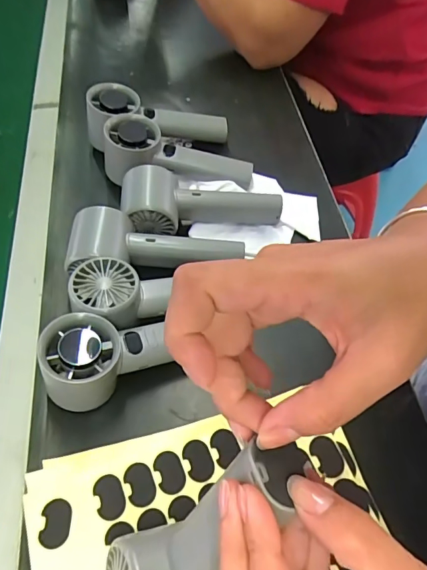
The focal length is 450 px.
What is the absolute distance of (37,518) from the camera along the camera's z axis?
0.979 feet

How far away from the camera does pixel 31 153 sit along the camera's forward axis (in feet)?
1.66

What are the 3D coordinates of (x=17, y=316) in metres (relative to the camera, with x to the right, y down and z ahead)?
(-0.171, 0.028, 0.389)

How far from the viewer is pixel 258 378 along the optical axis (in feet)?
0.69

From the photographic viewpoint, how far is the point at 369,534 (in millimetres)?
155

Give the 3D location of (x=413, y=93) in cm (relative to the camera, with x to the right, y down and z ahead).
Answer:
(34.8, -33.4, 78.0)

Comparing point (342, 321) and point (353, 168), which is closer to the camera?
point (342, 321)

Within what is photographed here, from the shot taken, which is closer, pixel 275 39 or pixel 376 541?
pixel 376 541

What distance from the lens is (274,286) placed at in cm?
15.8

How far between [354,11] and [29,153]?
0.51 meters

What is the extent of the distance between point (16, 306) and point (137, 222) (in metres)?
0.13

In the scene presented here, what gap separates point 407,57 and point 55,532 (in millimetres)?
854

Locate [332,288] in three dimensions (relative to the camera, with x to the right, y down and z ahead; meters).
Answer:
(0.042, 0.001, 0.160)

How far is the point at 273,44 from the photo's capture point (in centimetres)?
61.5

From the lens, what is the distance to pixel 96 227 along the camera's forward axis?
1.269ft

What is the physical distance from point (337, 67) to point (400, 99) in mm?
138

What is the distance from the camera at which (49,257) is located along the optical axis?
1.410ft

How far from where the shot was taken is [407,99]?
0.79 metres

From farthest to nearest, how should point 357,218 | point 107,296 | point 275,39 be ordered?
point 357,218, point 275,39, point 107,296

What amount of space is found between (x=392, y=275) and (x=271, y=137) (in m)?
0.42

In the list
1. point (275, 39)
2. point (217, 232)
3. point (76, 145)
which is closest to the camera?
point (217, 232)

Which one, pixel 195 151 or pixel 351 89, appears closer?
pixel 195 151

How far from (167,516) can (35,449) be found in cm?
11.2
